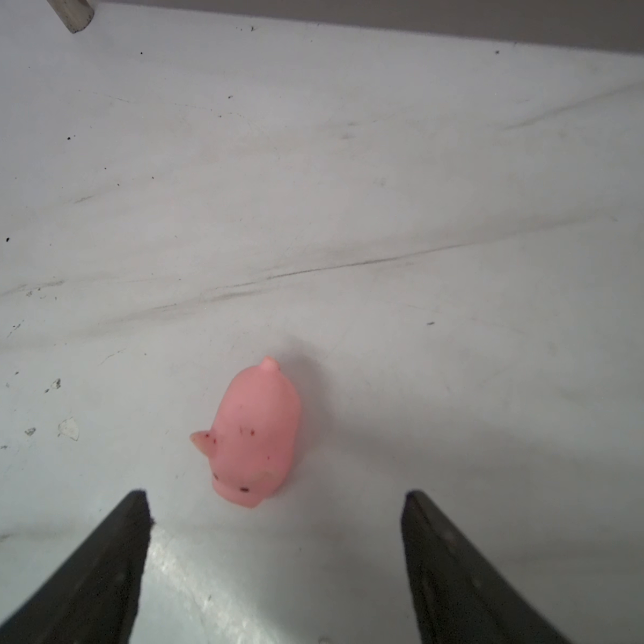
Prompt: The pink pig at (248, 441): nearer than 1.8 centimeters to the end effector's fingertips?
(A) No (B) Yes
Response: A

